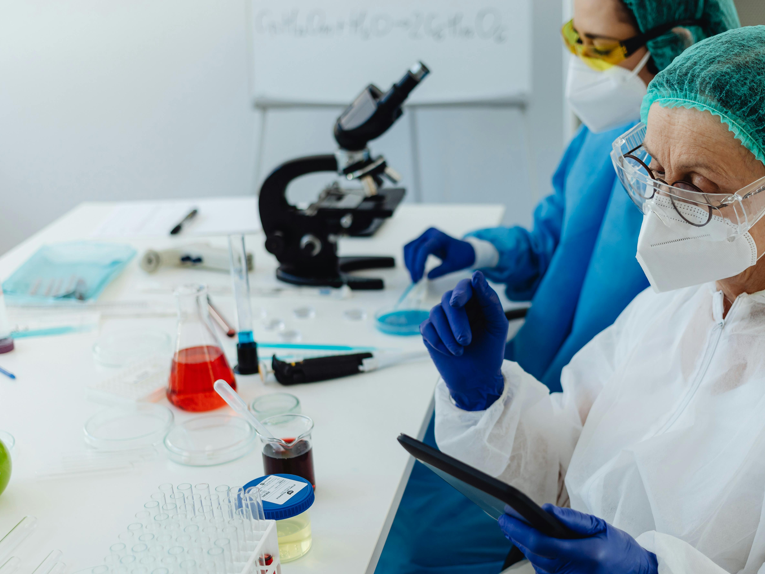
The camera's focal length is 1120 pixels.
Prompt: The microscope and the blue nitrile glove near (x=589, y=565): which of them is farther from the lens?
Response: Given the microscope and the blue nitrile glove near (x=589, y=565), the farther one from the lens is the microscope.

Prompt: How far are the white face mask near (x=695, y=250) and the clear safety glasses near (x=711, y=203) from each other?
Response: A string stretched from the white face mask near (x=695, y=250) to the clear safety glasses near (x=711, y=203) would measure 5.0 cm.

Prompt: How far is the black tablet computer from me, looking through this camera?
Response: The distance between the lens and the black tablet computer is 94.5 cm.

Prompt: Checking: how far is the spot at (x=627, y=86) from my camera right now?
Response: Seen from the camera, the spot at (x=627, y=86) lies at a depth of 154.2 cm.

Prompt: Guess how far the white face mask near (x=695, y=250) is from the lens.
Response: The camera is separated from the white face mask near (x=695, y=250) by 110.1 cm.

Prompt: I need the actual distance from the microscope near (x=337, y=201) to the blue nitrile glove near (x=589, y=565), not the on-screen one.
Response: The vector from the microscope near (x=337, y=201) to the blue nitrile glove near (x=589, y=565) has a length of 98.5 cm.

